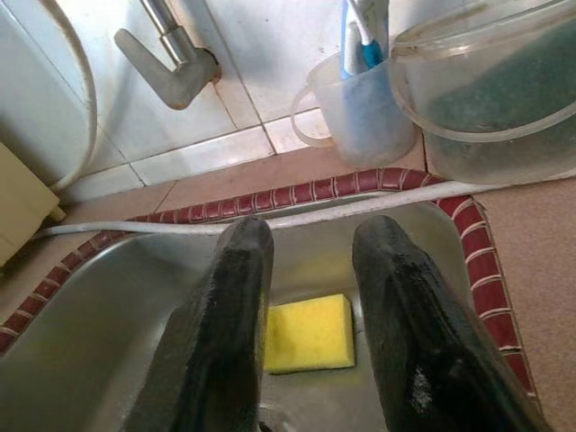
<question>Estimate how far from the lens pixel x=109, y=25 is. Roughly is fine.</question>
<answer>The depth is 34 cm.</answer>
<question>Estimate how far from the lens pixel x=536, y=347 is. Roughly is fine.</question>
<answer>The depth is 15 cm.</answer>
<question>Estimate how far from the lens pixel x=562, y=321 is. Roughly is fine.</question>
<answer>The depth is 15 cm.</answer>
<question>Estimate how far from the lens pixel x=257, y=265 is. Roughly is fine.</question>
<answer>The depth is 7 cm.</answer>
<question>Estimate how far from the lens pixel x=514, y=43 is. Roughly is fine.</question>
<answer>The depth is 18 cm.</answer>
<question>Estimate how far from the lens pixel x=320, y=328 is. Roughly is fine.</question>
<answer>The depth is 35 cm.</answer>
